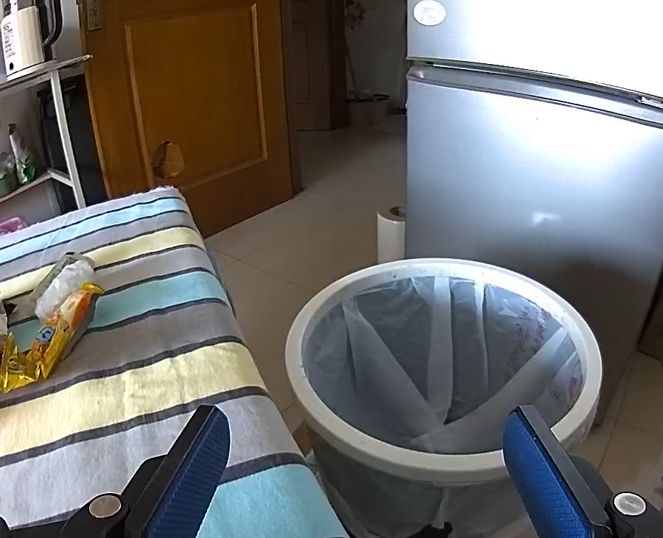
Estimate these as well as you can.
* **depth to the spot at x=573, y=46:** 51.4 centimeters
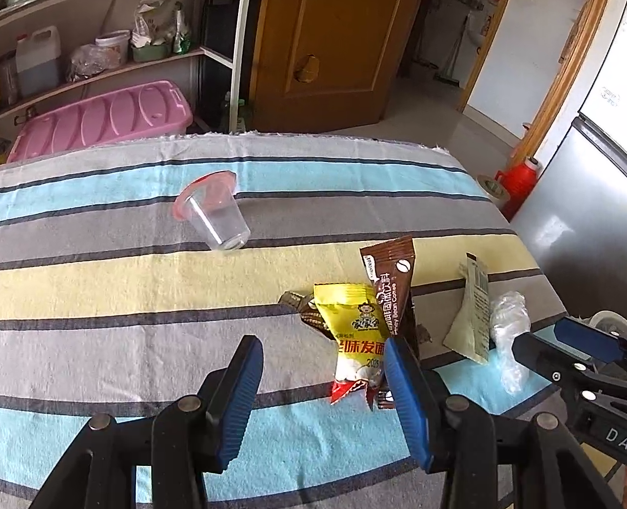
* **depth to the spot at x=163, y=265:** 18.5 centimeters
